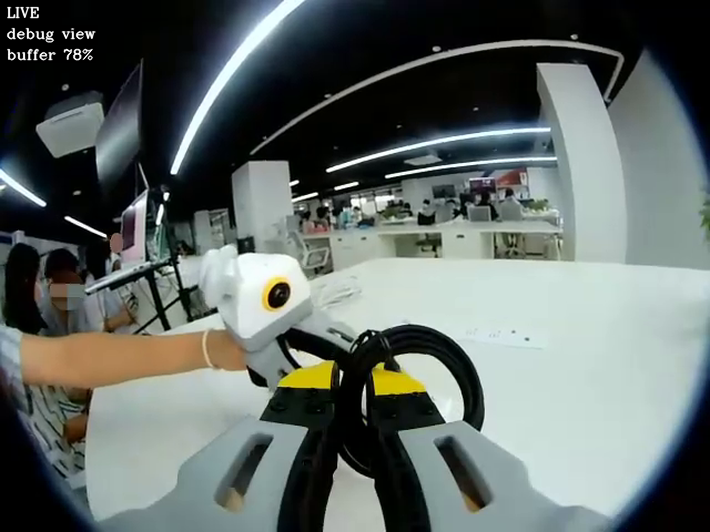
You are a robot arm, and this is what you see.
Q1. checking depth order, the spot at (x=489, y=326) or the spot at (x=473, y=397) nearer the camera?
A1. spot at (x=473, y=397)

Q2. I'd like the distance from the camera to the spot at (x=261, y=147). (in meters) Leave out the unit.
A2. 3.90

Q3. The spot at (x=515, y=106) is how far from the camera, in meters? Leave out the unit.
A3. 2.41

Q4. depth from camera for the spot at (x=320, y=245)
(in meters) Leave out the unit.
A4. 3.59

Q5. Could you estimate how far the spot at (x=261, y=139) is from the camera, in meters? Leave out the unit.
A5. 3.59

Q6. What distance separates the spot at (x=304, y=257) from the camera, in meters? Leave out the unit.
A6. 3.24

